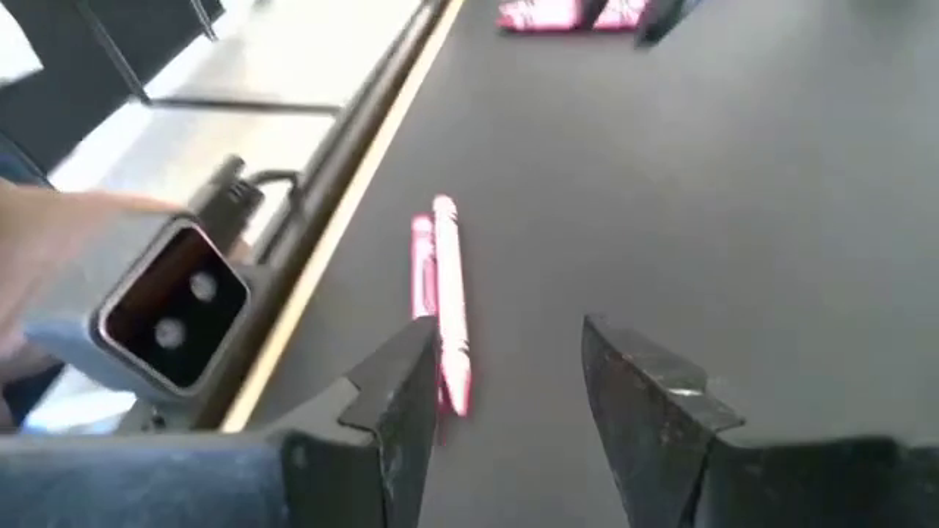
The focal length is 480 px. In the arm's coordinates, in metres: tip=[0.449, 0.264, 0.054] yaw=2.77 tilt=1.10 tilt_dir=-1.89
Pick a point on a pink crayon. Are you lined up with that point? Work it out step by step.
Pink crayon: pixel (451, 301)
Going straight down, the gripper lands at: (523, 435)
Error right in the picture ≈ -0.022 m
Error up in the picture ≈ 0.045 m
Picture right, in the arm's axes = (cos(yaw), sin(yaw)) = (cos(2.77), sin(2.77)) = (-0.932, 0.363)
Picture up, in the arm's axes = (-sin(yaw), cos(yaw)) = (-0.363, -0.932)
Move = error right × picture right + error up × picture up = -0.022 × (-0.932, 0.363) + 0.045 × (-0.363, -0.932) = (0.004, -0.050) m
Target = tip + move = (0.449, 0.264) + (0.004, -0.050) = (0.453, 0.214) m
Length of the move = √(0.004² + (-0.050)²) = 0.050 m
Lined up (within 0.02 m)? 0.050 ≥ 0.02, so no
